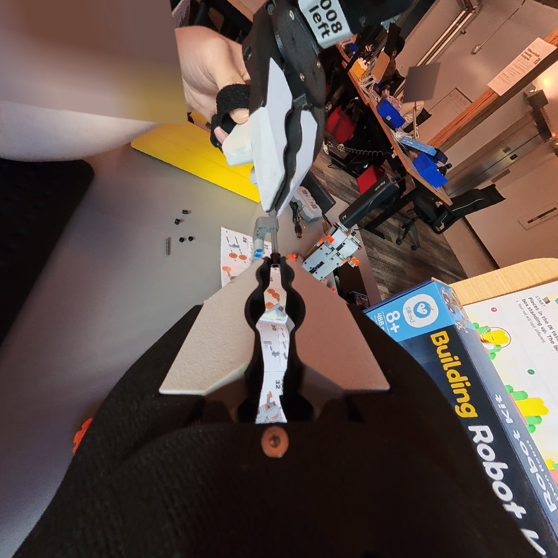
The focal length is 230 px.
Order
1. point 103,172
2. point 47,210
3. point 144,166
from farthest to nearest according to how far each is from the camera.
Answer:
point 144,166 > point 103,172 > point 47,210

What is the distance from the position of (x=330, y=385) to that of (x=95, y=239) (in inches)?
14.62

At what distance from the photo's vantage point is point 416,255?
3.11m

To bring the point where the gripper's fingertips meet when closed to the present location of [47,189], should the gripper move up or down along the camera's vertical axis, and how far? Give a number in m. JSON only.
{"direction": "up", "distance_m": 0.099}

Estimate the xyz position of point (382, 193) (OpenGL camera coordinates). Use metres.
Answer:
(0.283, 0.233, -0.642)

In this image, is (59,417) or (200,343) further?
(59,417)

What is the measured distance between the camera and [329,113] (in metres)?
3.67

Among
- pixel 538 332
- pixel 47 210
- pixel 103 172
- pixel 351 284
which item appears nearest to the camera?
pixel 47 210

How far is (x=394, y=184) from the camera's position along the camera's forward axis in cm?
62.1

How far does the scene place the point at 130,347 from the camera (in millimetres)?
279

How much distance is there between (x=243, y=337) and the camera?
80 mm

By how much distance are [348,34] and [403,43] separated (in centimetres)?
457.9

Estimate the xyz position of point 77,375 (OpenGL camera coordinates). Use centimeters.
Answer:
(-20.9, -10.0, -24.3)

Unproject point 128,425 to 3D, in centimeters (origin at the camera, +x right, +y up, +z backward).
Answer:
(-3.6, -3.5, -5.7)

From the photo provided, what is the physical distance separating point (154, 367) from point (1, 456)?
0.26 metres

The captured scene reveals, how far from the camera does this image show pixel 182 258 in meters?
0.37

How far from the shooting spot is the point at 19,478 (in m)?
0.19

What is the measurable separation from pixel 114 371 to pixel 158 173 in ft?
1.13

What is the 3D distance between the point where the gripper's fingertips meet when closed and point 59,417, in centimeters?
26.1

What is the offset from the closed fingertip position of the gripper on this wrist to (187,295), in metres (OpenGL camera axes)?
(-0.136, -0.037, -0.196)

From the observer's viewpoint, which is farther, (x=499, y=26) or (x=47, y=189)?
(x=499, y=26)

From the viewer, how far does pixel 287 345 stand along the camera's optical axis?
398 millimetres

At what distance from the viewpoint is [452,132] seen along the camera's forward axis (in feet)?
9.10

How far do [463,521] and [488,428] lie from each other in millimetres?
275

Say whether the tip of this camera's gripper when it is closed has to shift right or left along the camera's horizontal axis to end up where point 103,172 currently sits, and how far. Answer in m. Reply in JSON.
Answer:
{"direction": "left", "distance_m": 0.276}

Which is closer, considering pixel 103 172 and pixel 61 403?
pixel 61 403

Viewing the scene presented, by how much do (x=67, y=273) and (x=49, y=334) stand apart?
0.07 m
